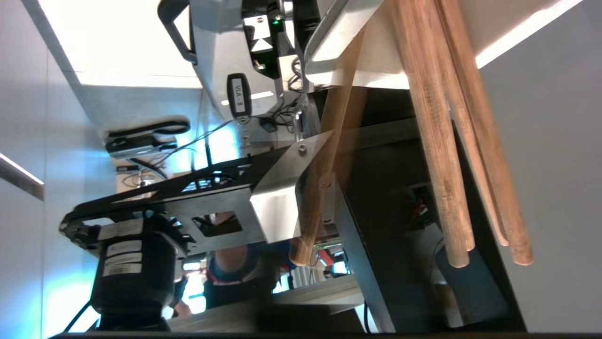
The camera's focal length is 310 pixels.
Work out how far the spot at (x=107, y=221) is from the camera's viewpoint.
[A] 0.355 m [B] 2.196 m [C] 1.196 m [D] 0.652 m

[A]

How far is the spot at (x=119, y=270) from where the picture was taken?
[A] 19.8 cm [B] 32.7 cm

[B]

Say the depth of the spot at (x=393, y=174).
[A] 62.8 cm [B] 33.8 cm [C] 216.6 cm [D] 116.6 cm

[B]

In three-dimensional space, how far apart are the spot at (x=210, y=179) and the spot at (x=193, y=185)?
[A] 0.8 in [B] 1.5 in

[A]

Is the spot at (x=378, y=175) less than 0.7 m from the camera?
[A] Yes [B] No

[A]

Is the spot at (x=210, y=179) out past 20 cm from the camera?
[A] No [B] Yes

[B]

